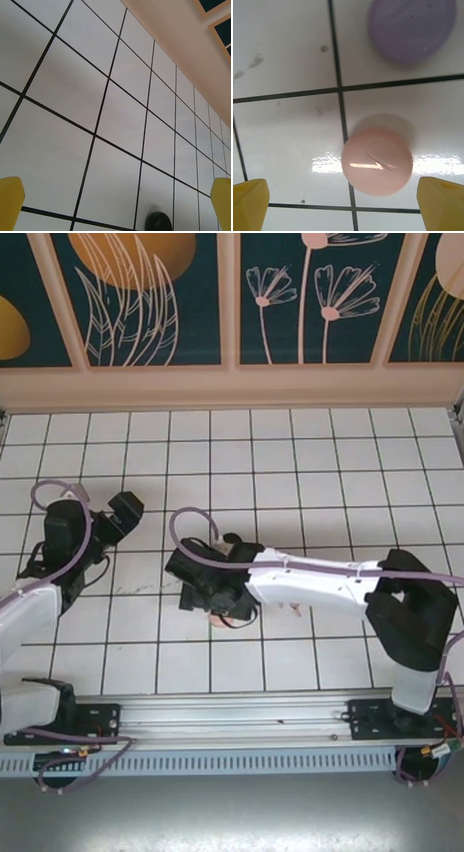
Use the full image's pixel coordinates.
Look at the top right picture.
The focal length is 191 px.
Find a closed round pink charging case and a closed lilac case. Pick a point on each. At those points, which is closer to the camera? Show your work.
Closed round pink charging case: pixel (377, 160), depth ≈ 12.8 cm
Closed lilac case: pixel (410, 29), depth ≈ 10.6 cm
Compare the depths: 10.6 < 12.8
Answer: closed lilac case
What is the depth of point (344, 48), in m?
0.134
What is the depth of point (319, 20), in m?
0.134
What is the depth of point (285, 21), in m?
0.139
